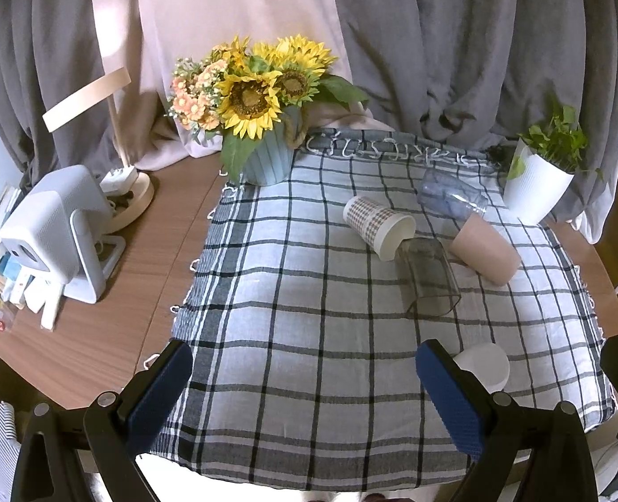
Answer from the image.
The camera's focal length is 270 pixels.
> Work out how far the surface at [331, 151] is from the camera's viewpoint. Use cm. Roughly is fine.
Approx. 57 centimeters
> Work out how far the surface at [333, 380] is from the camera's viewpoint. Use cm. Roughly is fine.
Approx. 28 centimeters
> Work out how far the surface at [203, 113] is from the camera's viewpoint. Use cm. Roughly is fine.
Approx. 30 centimeters
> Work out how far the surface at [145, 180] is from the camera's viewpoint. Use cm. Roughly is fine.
Approx. 50 centimeters
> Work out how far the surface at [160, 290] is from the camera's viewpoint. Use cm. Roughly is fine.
Approx. 36 centimeters
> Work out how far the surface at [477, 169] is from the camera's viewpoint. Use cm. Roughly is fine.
Approx. 55 centimeters
